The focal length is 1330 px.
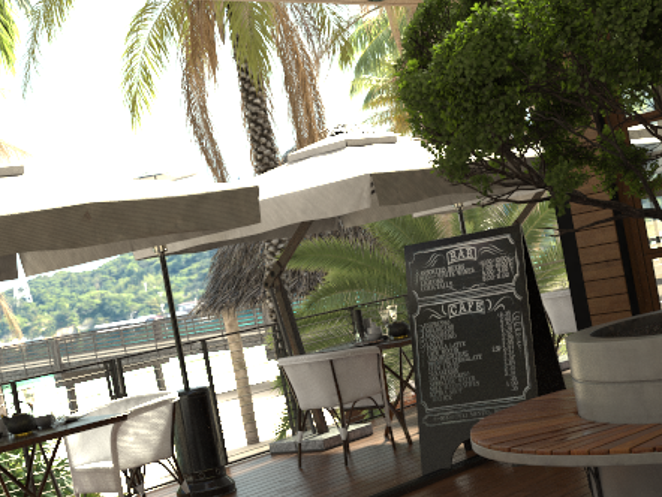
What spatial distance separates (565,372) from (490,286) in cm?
459

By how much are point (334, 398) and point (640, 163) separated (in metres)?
3.26

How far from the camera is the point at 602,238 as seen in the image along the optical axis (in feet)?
29.9

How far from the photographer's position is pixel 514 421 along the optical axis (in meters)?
5.86

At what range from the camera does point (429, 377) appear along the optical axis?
8120 millimetres

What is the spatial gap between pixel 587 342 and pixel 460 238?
2829 mm

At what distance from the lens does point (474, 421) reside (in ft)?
26.0

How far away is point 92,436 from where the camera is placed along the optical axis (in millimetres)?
7977

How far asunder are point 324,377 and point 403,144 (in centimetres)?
193

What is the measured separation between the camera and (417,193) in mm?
8514

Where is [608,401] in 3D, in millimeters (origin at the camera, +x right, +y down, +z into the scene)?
(1102, 612, 5309)

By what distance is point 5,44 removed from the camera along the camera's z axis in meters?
28.7

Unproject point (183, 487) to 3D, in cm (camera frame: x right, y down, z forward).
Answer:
(-88, 142, 783)

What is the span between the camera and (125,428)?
7549 millimetres

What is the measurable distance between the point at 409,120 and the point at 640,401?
1410 mm

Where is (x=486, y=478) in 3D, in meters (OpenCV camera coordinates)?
(0.88, 1.31, 7.56)

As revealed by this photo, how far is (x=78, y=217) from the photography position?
6.49 meters
